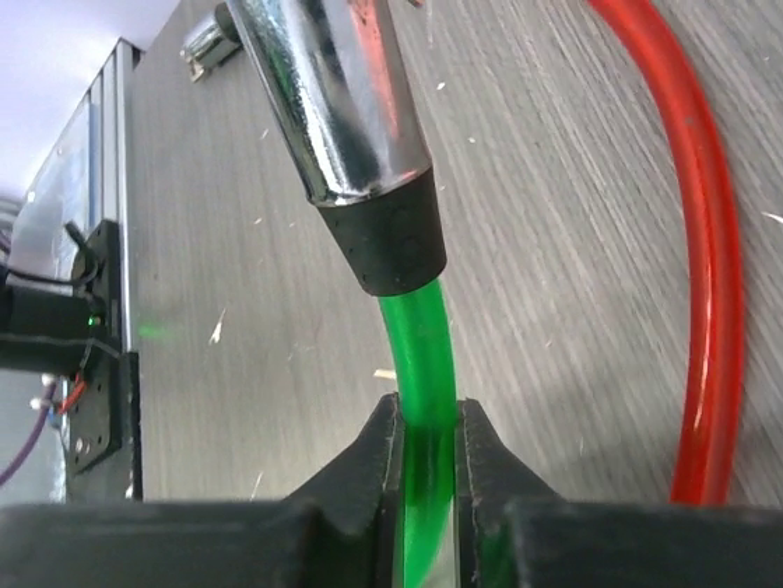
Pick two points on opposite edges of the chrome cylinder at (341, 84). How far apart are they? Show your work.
Physical size ≈ 2.1 cm
Edge pixels: (275, 108), (401, 63)
Apparent size = √((401 - 275)² + (108 - 63)²) = 134 px
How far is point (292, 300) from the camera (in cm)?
27.9
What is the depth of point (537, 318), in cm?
18.7
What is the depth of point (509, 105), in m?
0.211
